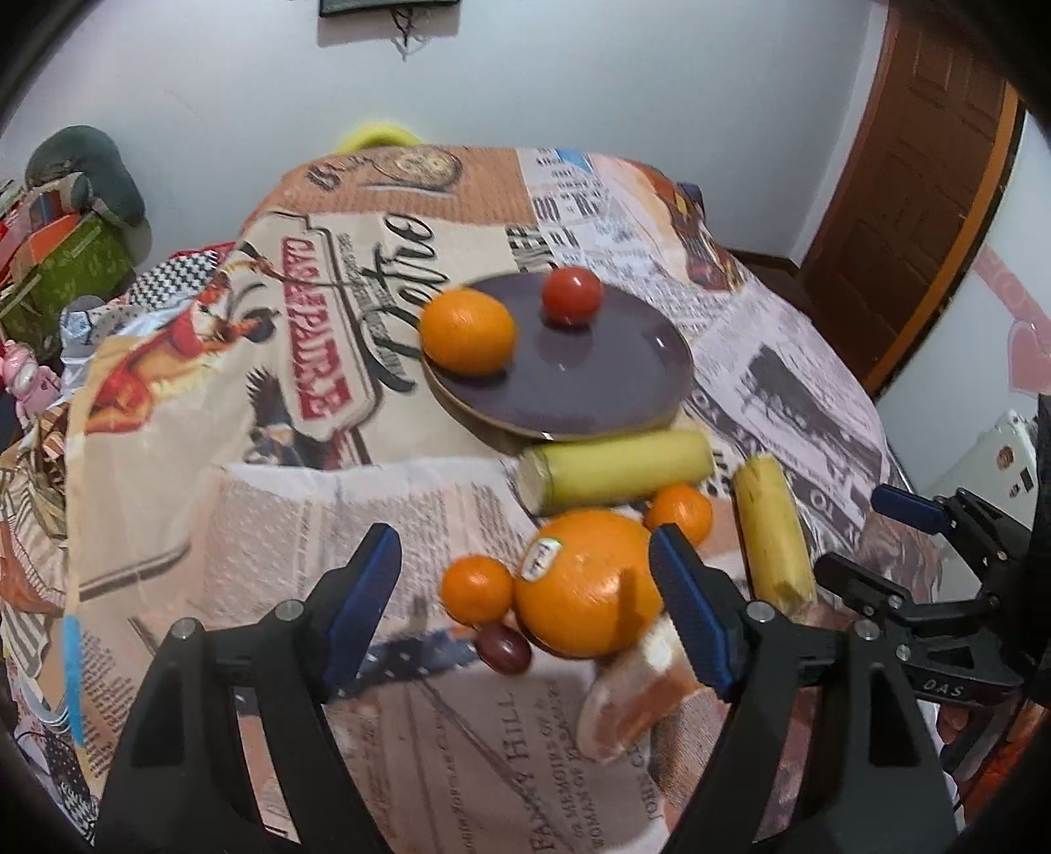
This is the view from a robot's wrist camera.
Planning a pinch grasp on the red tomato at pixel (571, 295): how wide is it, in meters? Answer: It's about 0.046 m across.
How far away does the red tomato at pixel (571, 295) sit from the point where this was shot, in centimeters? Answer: The red tomato at pixel (571, 295) sits about 28.7 cm away.
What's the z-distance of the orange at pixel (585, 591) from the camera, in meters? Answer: The camera is 0.144 m from the orange at pixel (585, 591).
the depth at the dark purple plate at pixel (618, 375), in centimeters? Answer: The dark purple plate at pixel (618, 375) sits about 27.9 cm away.
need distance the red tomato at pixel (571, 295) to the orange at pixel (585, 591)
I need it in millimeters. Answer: About 214 mm.
